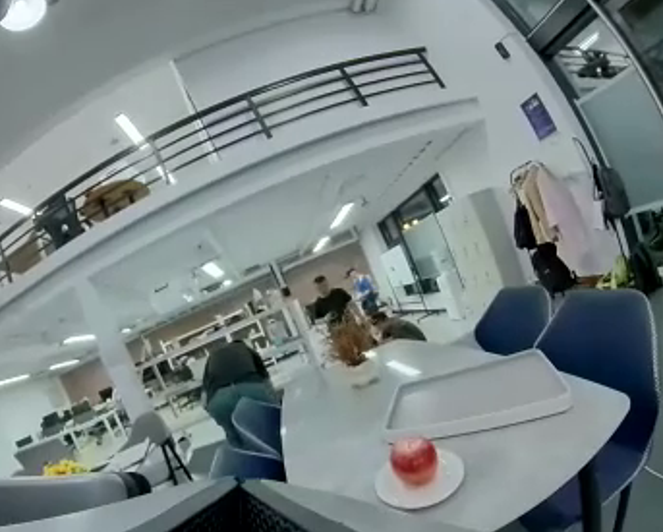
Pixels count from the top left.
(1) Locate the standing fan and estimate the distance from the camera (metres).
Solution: Not in view
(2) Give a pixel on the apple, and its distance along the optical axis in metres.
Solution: column 412, row 457, 0.40 metres
